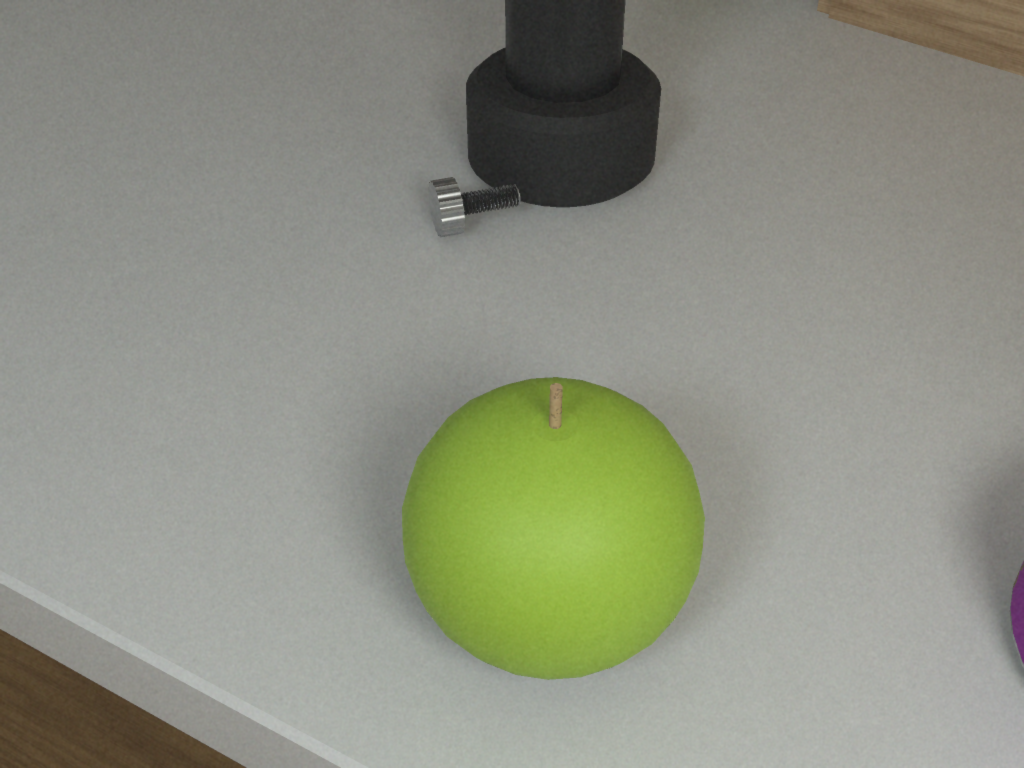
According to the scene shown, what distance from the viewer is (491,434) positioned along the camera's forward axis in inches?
9.05

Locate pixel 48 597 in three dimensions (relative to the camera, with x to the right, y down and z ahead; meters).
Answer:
(-0.112, 0.051, 0.274)

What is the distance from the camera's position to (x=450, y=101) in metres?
0.46

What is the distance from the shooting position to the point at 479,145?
399 millimetres

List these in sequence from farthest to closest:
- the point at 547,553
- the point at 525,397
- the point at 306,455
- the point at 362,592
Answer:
the point at 306,455 → the point at 362,592 → the point at 525,397 → the point at 547,553

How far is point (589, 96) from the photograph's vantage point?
38.6 centimetres

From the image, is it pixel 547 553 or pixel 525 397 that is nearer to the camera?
pixel 547 553

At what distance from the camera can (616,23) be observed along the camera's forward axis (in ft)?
1.23

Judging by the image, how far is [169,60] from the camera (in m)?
0.49

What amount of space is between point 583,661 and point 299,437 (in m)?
0.12

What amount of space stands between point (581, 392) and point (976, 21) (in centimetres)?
33.4

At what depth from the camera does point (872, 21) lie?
50.5cm

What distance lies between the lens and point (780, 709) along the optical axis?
249mm

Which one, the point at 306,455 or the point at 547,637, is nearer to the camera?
the point at 547,637

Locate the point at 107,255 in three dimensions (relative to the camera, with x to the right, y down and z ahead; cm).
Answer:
(-13.5, -4.3, 38.0)

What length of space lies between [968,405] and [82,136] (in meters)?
0.33

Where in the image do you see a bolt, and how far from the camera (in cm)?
(458, 204), 37.5 cm

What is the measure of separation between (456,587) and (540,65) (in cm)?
21.3
